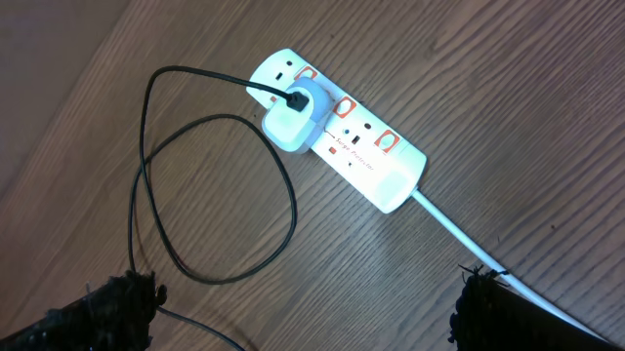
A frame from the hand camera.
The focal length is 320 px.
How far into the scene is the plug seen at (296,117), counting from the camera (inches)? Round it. It's 11 inches away.
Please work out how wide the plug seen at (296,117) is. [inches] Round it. Close to 3 inches.
